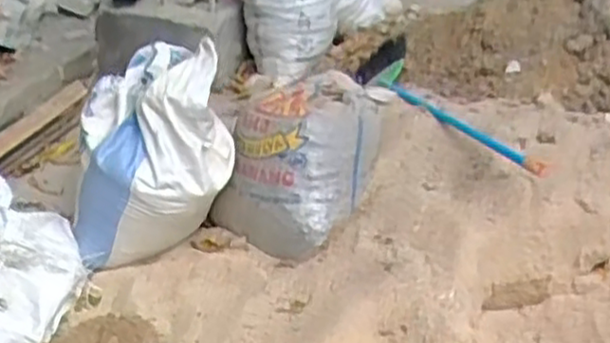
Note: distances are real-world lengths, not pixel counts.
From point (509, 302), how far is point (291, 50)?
50.08 inches

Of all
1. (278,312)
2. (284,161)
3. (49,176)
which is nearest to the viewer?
(278,312)

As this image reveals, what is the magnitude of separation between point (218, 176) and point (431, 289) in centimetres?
52.9

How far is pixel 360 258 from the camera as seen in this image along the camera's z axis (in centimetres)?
156.8

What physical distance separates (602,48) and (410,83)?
0.584m

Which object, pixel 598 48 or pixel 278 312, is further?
pixel 598 48

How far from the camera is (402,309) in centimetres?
140.2

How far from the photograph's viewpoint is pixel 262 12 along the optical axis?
2476 mm

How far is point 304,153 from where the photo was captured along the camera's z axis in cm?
166.6

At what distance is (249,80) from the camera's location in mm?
2573

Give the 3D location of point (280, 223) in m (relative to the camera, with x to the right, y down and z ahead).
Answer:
(-0.055, 0.114, 1.639)

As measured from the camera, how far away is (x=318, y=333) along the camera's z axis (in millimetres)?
1383

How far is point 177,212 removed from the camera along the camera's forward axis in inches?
63.60

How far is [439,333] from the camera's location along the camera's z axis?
1355mm

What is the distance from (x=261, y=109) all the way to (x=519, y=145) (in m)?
0.648

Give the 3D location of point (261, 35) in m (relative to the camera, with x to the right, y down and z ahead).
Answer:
(-0.149, -0.463, 2.538)

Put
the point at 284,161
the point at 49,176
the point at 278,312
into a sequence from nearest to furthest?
1. the point at 278,312
2. the point at 284,161
3. the point at 49,176

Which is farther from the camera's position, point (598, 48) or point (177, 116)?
point (598, 48)

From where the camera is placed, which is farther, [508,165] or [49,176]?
[49,176]

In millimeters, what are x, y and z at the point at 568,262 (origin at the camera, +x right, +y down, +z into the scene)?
(571, 199, 1628)

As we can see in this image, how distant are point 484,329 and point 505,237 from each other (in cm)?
20.1

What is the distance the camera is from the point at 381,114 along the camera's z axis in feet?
6.339

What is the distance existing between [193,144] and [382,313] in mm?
533
